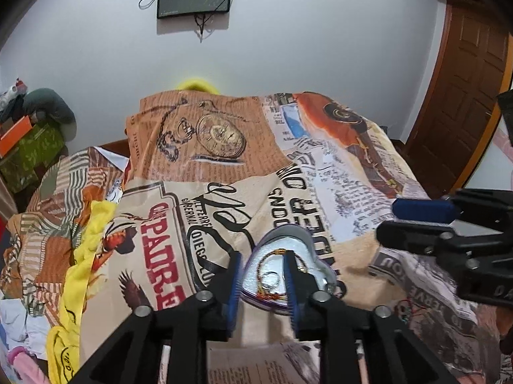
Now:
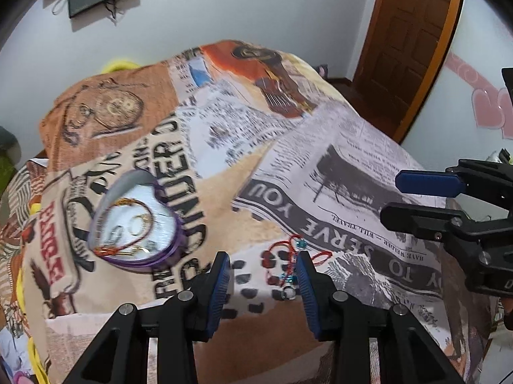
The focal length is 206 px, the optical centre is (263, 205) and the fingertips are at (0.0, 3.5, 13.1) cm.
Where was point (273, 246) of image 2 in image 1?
[398, 302]
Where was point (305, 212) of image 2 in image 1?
[411, 280]
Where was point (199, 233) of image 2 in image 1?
[339, 287]
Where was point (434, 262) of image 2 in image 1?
[474, 318]
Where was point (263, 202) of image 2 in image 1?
[393, 272]
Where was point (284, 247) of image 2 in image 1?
[403, 303]
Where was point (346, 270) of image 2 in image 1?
[432, 320]
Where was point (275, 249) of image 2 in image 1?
[399, 304]
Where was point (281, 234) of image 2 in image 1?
[403, 295]
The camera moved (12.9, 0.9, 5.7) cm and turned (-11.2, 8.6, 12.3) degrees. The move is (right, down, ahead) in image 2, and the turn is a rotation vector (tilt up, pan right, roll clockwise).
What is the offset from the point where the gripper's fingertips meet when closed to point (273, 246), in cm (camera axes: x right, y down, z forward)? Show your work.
Same point in image 1: (398, 302)
Lens distortion: too large to triangulate
Depth by eye ~ 15.1 cm
Right of the camera = (x - centre x) * depth / focal length = (273 - 263) * 15.1 / 206 = 0.7 cm
Down from the camera = (y - centre y) * depth / focal length = (246 - 205) * 15.1 / 206 = 3.0 cm
From the fingertips = (right, down, depth) - fingertips = (0.7, 3.0, 15.1) - (0.0, 3.5, 13.1) = (0.7, -0.5, 2.0) cm
Between the fingers? no
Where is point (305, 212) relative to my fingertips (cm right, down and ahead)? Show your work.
Same point in image 1: (411, 280)
Lens distortion: too large to triangulate
Depth by eye ~ 17.9 cm
Right of the camera = (x - centre x) * depth / focal length = (305 - 263) * 17.9 / 206 = 3.6 cm
Down from the camera = (y - centre y) * depth / focal length = (212 - 205) * 17.9 / 206 = 0.6 cm
From the fingertips = (right, down, depth) - fingertips = (3.6, 0.6, 17.9) - (0.0, 3.5, 13.1) = (3.6, -2.9, 4.8) cm
Between the fingers? no
